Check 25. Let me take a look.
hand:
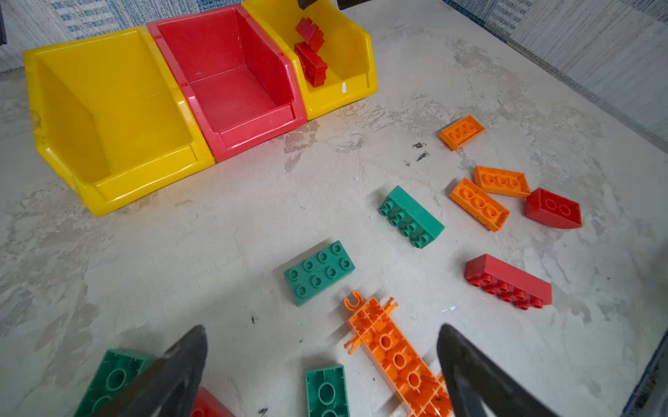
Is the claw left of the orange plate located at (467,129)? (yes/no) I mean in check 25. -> Yes
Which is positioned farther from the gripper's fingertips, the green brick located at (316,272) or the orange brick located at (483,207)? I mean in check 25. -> The orange brick
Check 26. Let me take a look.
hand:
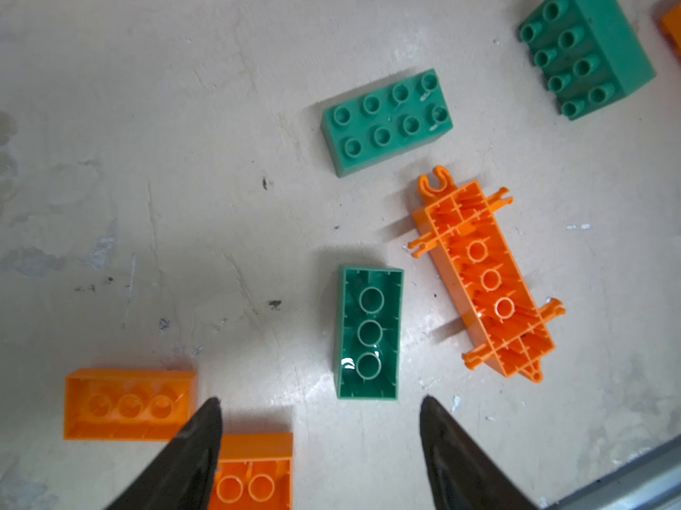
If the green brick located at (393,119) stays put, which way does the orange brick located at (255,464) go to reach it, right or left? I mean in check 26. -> Right
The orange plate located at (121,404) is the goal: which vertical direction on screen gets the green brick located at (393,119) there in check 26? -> Down
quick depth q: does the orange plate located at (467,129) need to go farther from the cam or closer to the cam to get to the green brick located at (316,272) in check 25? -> Closer
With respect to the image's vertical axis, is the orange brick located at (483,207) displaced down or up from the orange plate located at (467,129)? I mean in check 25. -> Down
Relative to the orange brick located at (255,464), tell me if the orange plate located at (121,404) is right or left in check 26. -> Left
